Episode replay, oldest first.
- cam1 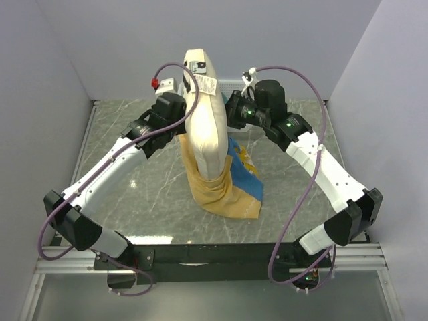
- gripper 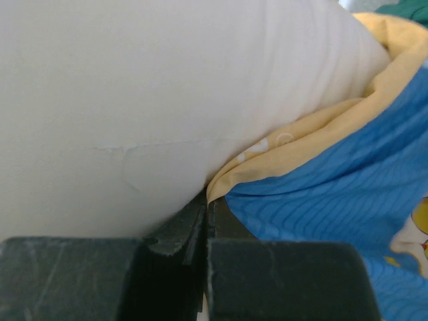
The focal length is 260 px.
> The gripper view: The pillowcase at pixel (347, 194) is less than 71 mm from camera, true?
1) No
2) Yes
1
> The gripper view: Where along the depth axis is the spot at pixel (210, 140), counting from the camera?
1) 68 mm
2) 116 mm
2
